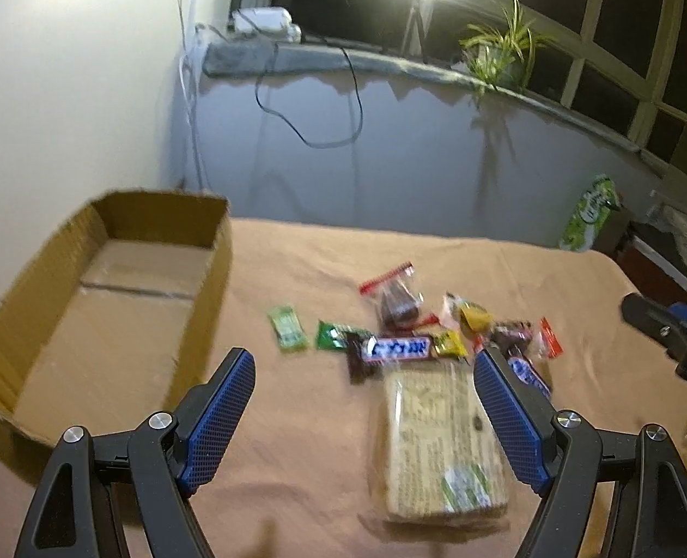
**Give me the depth of the cloth-covered table at (294, 471). [cm] Digits only.**
18.4

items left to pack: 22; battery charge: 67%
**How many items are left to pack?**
There are 22 items left to pack.

**Any idea how far the small green candy at (288, 328) is from the point at (438, 444) in cm? Digits only.**
15.0

**Which one's nearer, the point at (438, 444) or the small green candy at (288, 328)?**
point at (438, 444)

**Determine whether pixel (524, 359) is positioned at a distance of less than 40 cm from the camera. Write 1 for yes and 0 for no.**
1

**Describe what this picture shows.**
A robot gripper with two fingers is over a cloth-covered table that holds an open cardboard box, a large clear-wrapped pack and a cluster of small wrapped snacks, with a wall and windows behind.

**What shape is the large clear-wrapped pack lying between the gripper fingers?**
It is roughly rectangular.

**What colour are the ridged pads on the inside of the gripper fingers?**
The ridged pads are blue.

